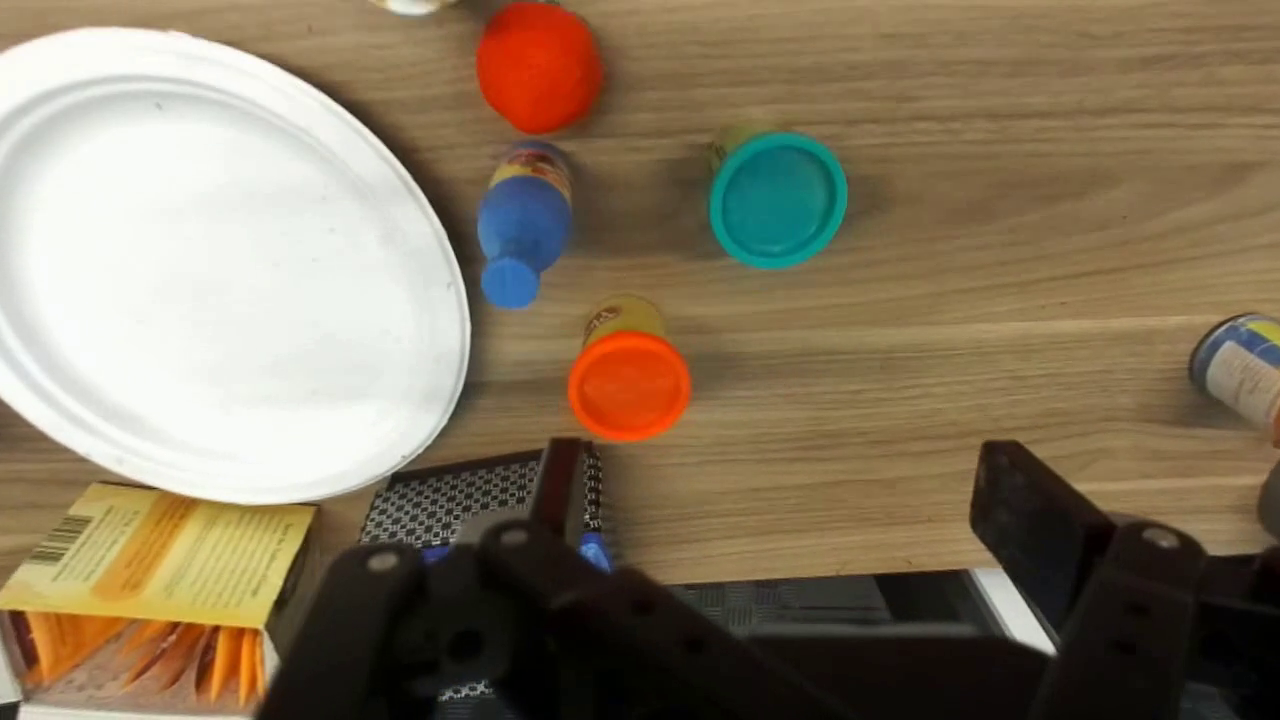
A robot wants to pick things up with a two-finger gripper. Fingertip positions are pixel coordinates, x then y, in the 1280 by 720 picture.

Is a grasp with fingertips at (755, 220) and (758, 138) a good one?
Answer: No

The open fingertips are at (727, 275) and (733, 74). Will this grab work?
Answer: Yes

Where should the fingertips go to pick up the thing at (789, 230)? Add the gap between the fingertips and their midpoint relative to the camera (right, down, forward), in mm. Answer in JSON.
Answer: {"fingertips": [[689, 235], [840, 122]], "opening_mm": 72, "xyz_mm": [47, -73, 292]}

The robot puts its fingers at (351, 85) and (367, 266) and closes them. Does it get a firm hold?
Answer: No

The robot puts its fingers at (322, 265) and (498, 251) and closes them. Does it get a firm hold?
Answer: No

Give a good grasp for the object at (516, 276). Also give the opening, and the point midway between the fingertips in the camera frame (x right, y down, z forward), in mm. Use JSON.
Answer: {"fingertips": [[457, 218], [586, 248]], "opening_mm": 43, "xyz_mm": [-40, -43, 241]}

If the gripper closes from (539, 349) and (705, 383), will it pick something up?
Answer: Yes

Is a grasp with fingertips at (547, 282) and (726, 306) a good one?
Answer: No

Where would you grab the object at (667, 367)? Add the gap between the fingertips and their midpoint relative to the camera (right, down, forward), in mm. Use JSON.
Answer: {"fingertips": [[545, 365], [705, 350]], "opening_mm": 71, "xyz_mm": [-8, -3, 322]}

